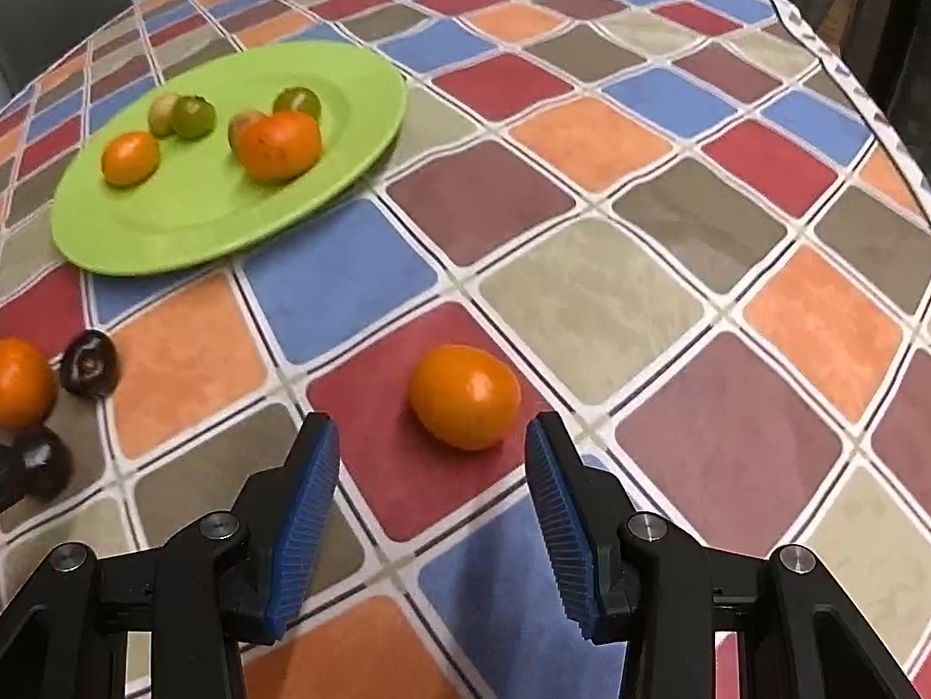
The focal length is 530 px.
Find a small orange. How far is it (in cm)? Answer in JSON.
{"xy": [465, 394], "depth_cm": 14.8}
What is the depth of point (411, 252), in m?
0.22
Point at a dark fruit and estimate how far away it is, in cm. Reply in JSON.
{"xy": [91, 355], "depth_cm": 17.9}
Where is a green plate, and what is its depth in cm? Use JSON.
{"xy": [197, 212], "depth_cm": 25.2}
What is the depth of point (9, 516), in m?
0.15
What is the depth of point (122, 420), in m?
0.18
